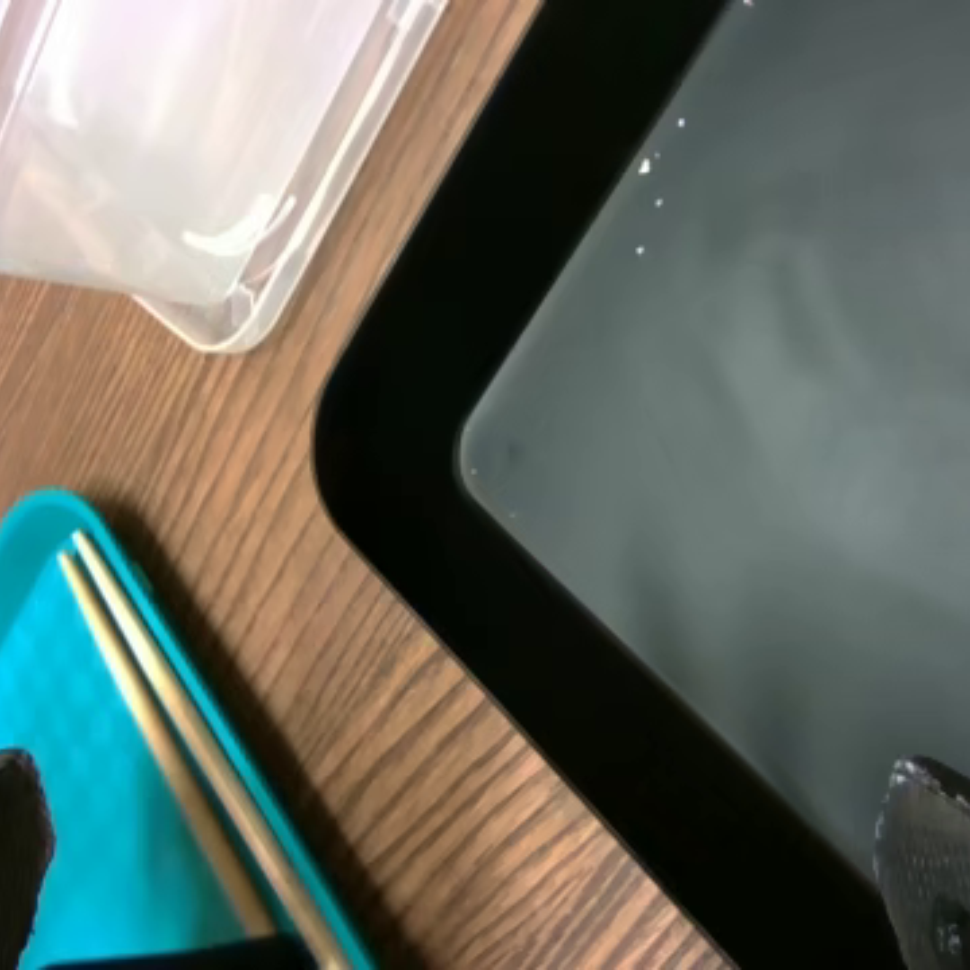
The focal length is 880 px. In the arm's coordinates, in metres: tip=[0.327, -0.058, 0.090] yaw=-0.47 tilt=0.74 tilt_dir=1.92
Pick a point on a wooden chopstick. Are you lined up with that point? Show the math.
Wooden chopstick: pixel (246, 903)
Spot straight below the gripper: (732, 676)
Error right in the picture ≈ -0.131 m
Error up in the picture ≈ -0.075 m
Picture right, in the arm's axes = (cos(yaw), sin(yaw)) = (cos(-0.47), sin(-0.47)) = (0.892, -0.453)
Picture up, in the arm's axes = (-sin(yaw), cos(yaw)) = (0.453, 0.892)
Move = error right × picture right + error up × picture up = -0.131 × (0.892, -0.453) + (-0.075) × (0.453, 0.892) = (-0.151, -0.008) m
New position = tip + move = (0.327, -0.058) + (-0.151, -0.008) = (0.176, -0.066) m
Distance to move = √((-0.151)² + (-0.008)²) = 0.151 m
Lined up (within 0.02 m)? 0.151 ≥ 0.02, so no
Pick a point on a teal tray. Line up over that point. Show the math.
Teal tray: pixel (14, 691)
Spot straight below the gripper: (732, 676)
Error right in the picture ≈ -0.273 m
Error up in the picture ≈ -0.033 m
Picture right, in the arm's axes = (cos(yaw), sin(yaw)) = (cos(-0.47), sin(-0.47)) = (0.892, -0.453)
Picture up, in the arm's axes = (-sin(yaw), cos(yaw)) = (0.453, 0.892)
Move = error right × picture right + error up × picture up = -0.273 × (0.892, -0.453) + (-0.033) × (0.453, 0.892) = (-0.258, 0.094) m
New position = tip + move = (0.327, -0.058) + (-0.258, 0.094) = (0.069, 0.036) m
Distance to move = √((-0.258)² + 0.094²) = 0.275 m
Lined up already (within 0.02 m)? 0.275 ≥ 0.02, so no
